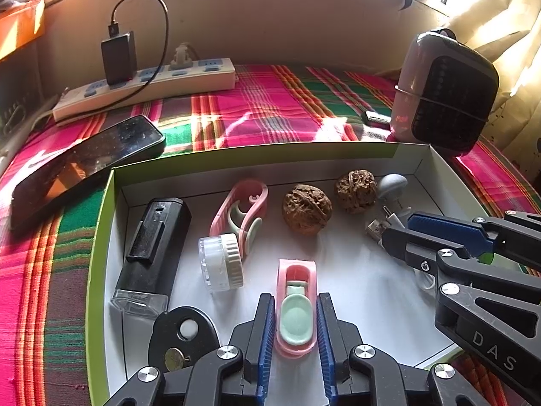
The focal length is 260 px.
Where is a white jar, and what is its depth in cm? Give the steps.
Pixel: (221, 263)
Edges: (216, 236), (226, 291)
Size in the image = √((226 - 216)² + (291 - 236)²) = 56 px
True size ≈ 2.6 cm
Distance from the camera = focal length · true size / size in the image = 260 · 2.6 / 56 = 12.1 cm
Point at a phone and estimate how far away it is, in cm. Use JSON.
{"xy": [85, 163], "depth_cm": 16.2}
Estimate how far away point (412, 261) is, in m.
0.13
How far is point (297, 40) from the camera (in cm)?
37.2
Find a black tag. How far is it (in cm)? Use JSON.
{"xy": [183, 337], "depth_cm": 9.3}
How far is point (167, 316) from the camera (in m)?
0.10
